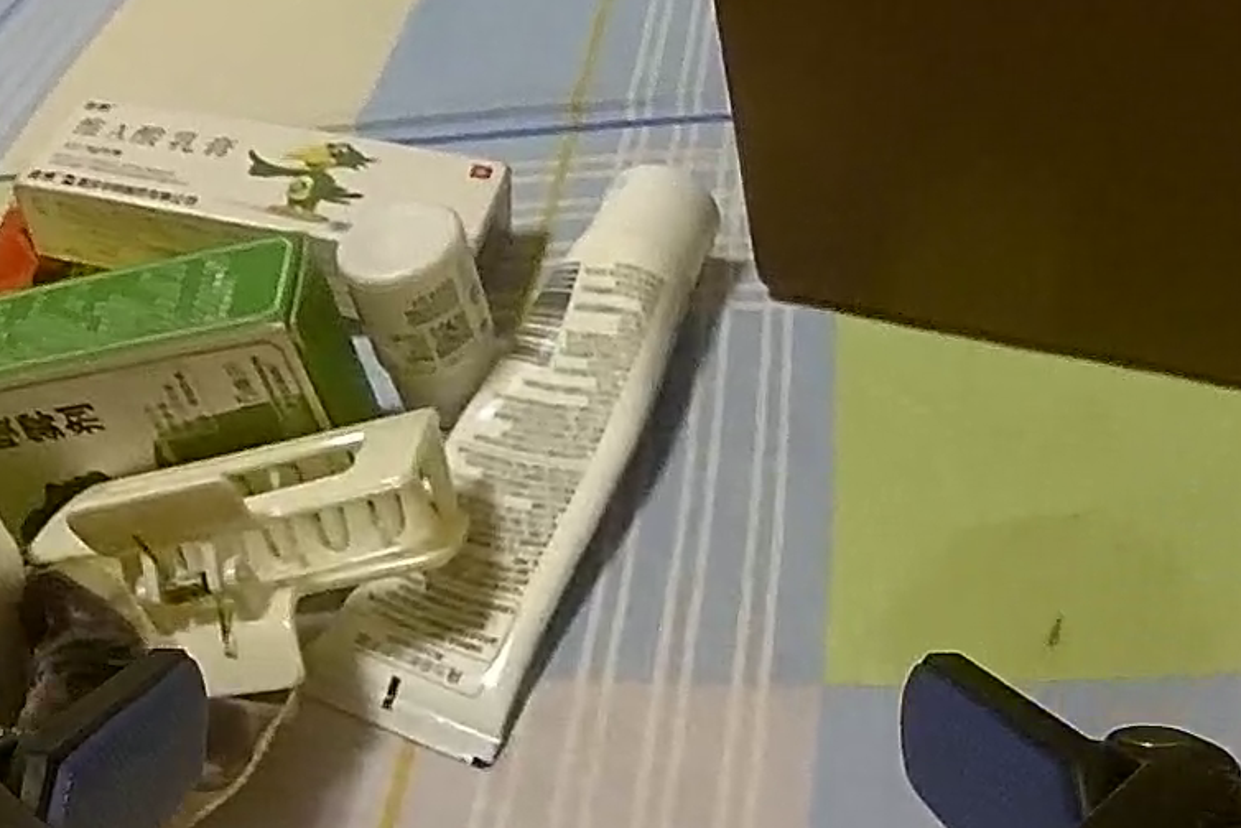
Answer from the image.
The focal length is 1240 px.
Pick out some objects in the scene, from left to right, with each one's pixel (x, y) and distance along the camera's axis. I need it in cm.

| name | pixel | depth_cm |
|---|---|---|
| white cardboard box | [120, 183] | 29.8 |
| white plastic clip | [216, 560] | 21.3 |
| small white bottle | [409, 270] | 25.0 |
| white tube | [443, 659] | 23.0 |

